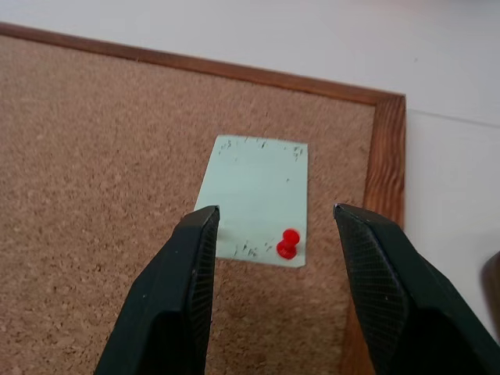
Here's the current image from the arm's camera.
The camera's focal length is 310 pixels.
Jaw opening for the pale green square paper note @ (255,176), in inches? around 2.0 in
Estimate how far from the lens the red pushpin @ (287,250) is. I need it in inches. around 5.0 in
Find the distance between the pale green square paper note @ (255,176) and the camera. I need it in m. around 0.155 m
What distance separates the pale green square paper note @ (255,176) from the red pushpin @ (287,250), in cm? around 4.4 cm
